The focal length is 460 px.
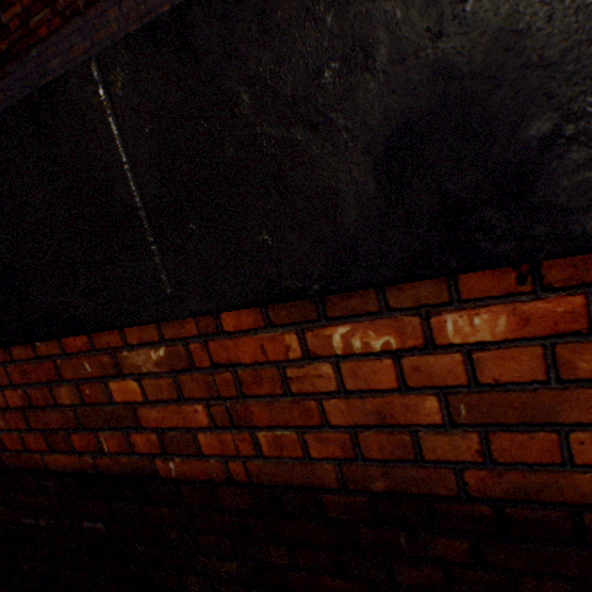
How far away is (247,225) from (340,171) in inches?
10.1

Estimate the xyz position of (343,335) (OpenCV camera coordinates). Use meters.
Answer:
(0.11, 0.10, 1.15)

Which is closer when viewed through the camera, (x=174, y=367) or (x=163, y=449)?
(x=174, y=367)

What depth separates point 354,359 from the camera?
116 centimetres

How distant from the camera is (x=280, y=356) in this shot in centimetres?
124

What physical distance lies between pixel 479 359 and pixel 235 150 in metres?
0.71

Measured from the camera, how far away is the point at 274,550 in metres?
1.47

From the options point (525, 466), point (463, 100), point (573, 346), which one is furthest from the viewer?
point (525, 466)

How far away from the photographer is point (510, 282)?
96 centimetres

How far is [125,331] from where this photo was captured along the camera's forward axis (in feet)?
4.76

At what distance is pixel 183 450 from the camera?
1.50m

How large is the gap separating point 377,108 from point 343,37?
0.15 metres

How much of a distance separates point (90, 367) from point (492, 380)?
1262 mm

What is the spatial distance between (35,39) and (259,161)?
4.23m

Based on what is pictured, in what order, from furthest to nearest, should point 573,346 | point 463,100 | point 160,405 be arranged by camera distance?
1. point 160,405
2. point 573,346
3. point 463,100

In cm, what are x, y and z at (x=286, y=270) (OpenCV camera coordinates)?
(-2, -6, 108)

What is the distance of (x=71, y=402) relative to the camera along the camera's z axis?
5.49 feet

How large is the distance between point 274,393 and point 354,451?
0.86 ft

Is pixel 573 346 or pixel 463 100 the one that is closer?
pixel 463 100

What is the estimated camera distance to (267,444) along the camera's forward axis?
53.2 inches

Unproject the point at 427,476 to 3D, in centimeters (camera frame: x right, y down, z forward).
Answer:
(33, 45, 117)

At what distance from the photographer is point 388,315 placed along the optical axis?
1.09 metres

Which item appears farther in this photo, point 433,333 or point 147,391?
point 147,391
